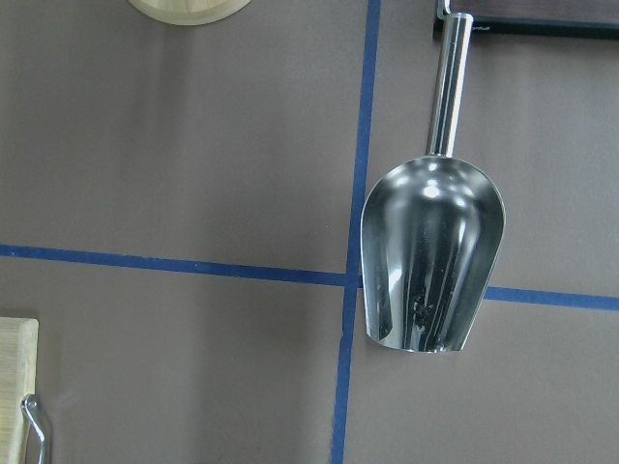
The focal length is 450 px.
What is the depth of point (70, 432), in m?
0.372
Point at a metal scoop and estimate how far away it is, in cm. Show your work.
Pixel: (432, 219)
Endpoints: (392, 170), (501, 201)
Size in the image = sqrt((501 - 392)**2 + (201 - 170)**2) = 113 px
True size ~ 7.6 cm
Distance = focal length * true size / size in the image = 450 * 7.6 / 113 = 30.3 cm
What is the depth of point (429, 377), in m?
0.347
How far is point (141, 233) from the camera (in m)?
0.373
